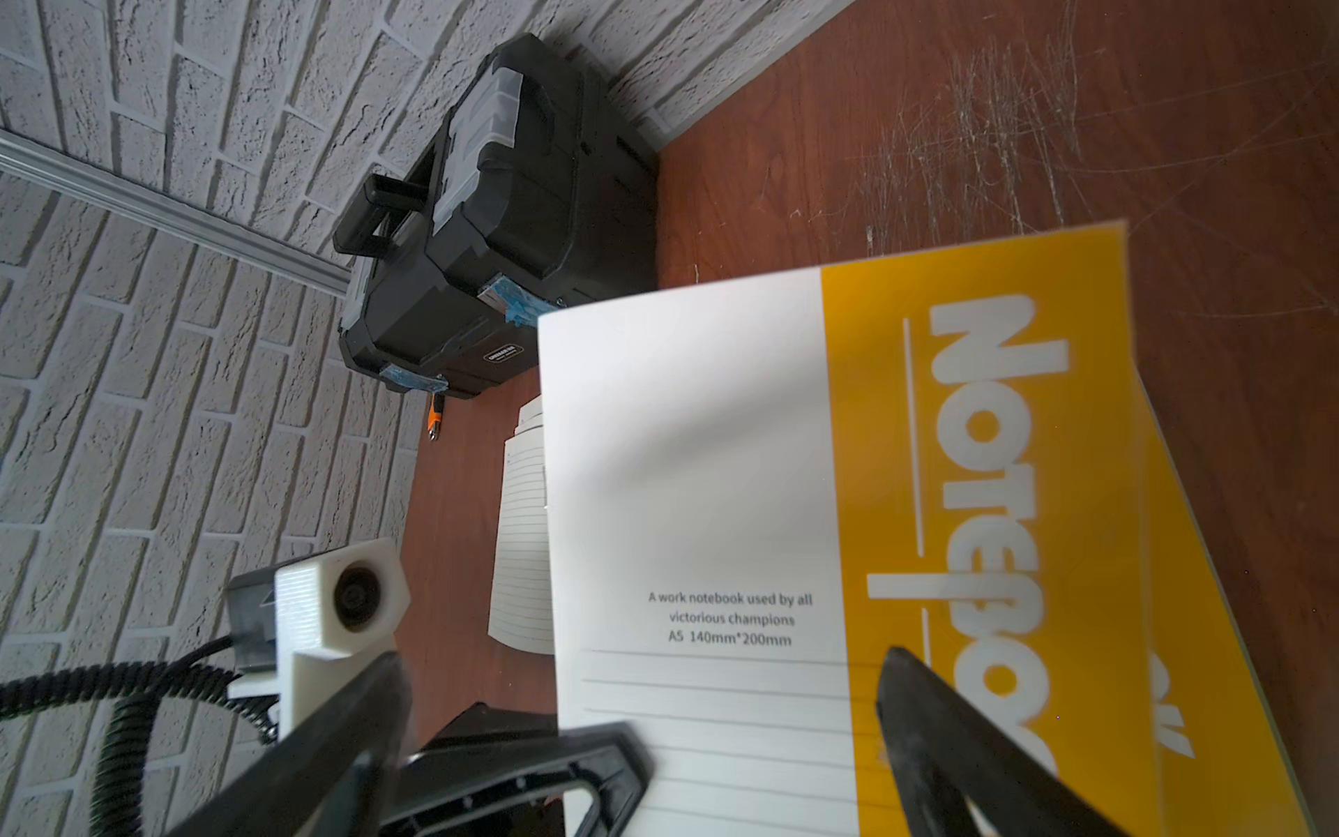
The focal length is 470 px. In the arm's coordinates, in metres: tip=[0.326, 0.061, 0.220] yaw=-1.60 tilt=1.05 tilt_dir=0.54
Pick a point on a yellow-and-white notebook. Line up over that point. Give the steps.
Yellow-and-white notebook: pixel (688, 450)
Spot straight below the gripper: (766, 661)
Error right in the image ≈ -0.009 m
Error up in the image ≈ 0.052 m
Image right, in the arm's axes = (cos(yaw), sin(yaw)) = (cos(-1.60), sin(-1.60)) = (-0.029, -1.000)
Image up, in the arm's axes = (-sin(yaw), cos(yaw)) = (1.000, -0.029)
Move = error right × image right + error up × image up = -0.009 × (-0.029, -1.000) + 0.052 × (1.000, -0.029) = (0.052, 0.007) m
Goal = tip + move = (0.326, 0.061) + (0.052, 0.007) = (0.378, 0.068) m
Distance to move = √(0.052² + 0.007²) = 0.052 m
Lined up to begin with (within 0.02 m)? 0.052 ≥ 0.02, so no
